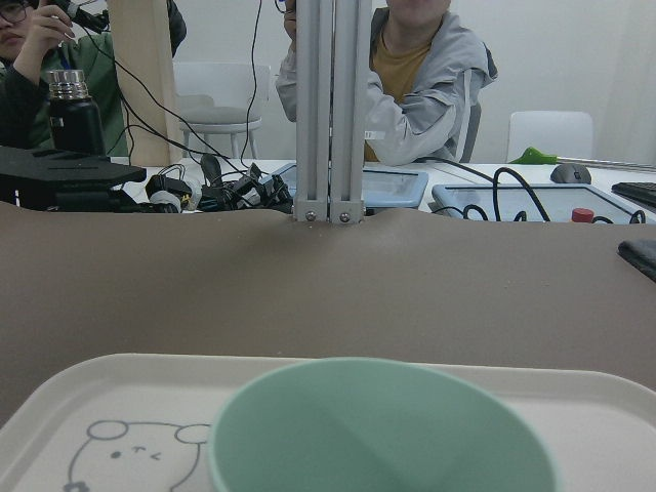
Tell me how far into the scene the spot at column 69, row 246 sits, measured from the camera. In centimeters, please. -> I'd estimate 41.3 cm.
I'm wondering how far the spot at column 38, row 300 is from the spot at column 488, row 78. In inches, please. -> Around 46.2 in.
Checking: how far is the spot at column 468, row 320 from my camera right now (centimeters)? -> 31.9 cm.
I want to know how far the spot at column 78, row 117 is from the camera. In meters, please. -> Close to 0.699 m.
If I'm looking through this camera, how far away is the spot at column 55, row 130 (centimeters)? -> Close to 69.9 cm.
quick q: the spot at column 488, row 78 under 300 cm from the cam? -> yes
